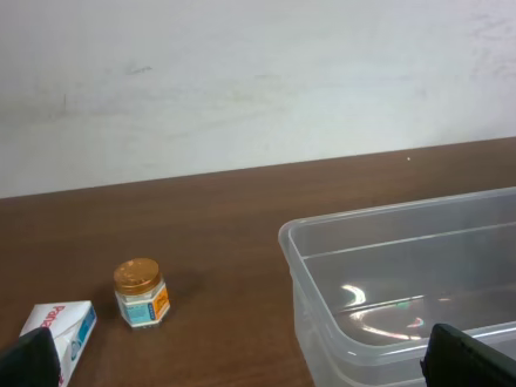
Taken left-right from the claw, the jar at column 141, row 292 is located nine centimetres to the left.
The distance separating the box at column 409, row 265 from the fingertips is twenty-seven centimetres.
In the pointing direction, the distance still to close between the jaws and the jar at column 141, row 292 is eighteen centimetres.
